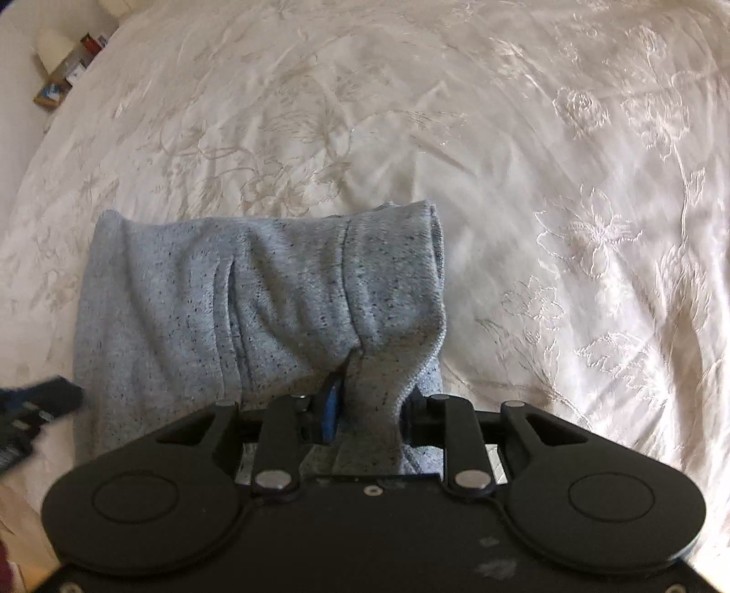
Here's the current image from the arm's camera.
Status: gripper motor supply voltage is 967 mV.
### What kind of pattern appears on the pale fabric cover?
The pale cover bears a stitched floral pattern.

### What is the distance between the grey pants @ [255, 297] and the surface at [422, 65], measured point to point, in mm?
About 204 millimeters apart.

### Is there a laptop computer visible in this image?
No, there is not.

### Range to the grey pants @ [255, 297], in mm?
146 millimeters from the camera.

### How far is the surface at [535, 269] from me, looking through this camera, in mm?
The camera is 153 millimeters from the surface at [535, 269].

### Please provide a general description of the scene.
A folded grey garment lies on a pale, shiny fabric cover that fills most of the view. A black gripper extends from the bottom of the image and holds part of the garment. A few small objects are visible in the upper left corner.

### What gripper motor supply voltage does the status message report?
The reported gripper motor supply voltage is 967 mV.

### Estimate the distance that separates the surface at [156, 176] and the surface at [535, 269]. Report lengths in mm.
Roughly 304 millimeters in a straight line.

